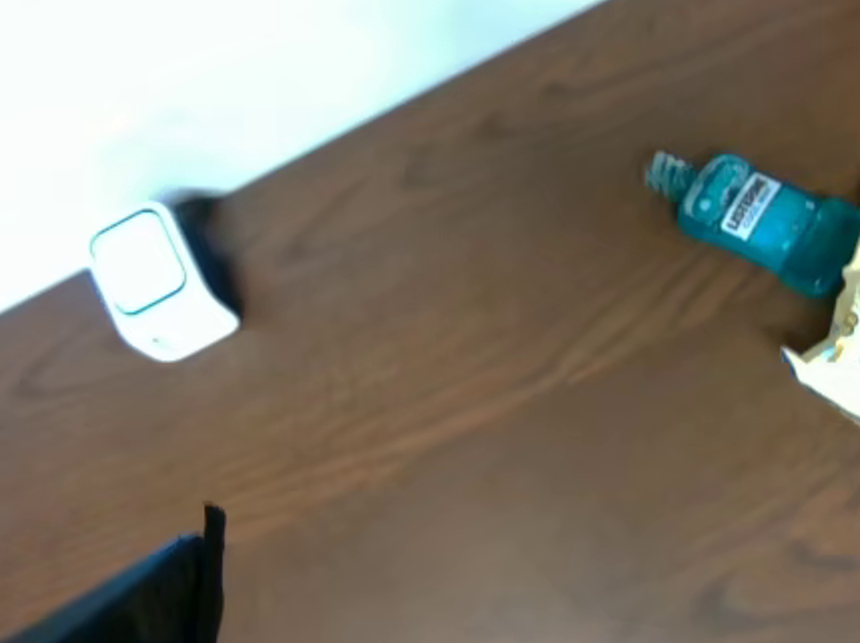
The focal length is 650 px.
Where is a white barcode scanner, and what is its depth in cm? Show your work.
Position in the image: (161, 277)
Edges: (142, 204), (182, 357)
Size in the image = sqrt((182 - 142)**2 + (357 - 204)**2) = 158 px
Real size ~ 14.3 cm
Depth = focal length * real size / size in the image = 650 * 14.3 / 158 = 58.8 cm
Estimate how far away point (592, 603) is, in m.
0.488
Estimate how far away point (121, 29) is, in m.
0.493
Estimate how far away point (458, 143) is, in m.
0.649
